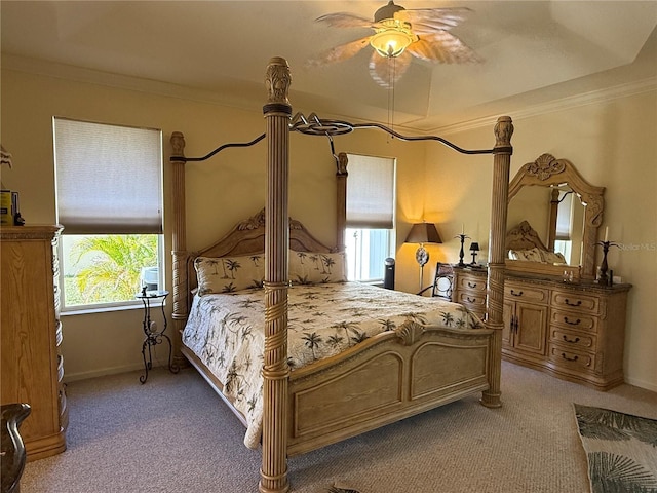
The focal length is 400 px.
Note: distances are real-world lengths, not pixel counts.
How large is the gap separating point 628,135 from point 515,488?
126 inches

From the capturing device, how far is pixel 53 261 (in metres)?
2.44

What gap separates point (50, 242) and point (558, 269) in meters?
4.31

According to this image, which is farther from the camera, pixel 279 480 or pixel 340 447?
pixel 340 447

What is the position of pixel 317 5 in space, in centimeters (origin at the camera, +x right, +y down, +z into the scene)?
(-8, -168, 277)

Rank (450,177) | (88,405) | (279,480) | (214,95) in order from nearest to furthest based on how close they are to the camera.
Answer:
(279,480), (88,405), (214,95), (450,177)

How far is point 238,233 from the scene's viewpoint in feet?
13.4

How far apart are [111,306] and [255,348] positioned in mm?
2063

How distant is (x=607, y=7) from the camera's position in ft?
8.63

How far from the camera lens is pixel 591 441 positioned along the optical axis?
2.59 metres

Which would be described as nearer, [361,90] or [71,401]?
[71,401]

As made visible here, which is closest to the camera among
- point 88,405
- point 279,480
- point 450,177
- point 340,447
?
point 279,480

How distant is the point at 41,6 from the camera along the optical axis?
8.34 ft

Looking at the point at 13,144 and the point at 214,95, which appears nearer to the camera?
the point at 13,144

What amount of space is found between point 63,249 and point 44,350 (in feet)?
4.59

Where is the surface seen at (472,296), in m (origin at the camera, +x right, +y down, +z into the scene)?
(1.62, 0.56, 4.46)

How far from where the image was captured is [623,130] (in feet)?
11.8

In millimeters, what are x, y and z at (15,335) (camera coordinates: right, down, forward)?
(-1801, 512, 2287)

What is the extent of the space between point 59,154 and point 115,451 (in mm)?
2401

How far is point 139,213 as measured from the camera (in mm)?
3674

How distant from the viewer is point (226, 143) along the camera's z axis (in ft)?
13.4

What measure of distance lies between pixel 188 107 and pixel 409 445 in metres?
3.48

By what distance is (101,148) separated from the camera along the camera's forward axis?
348cm
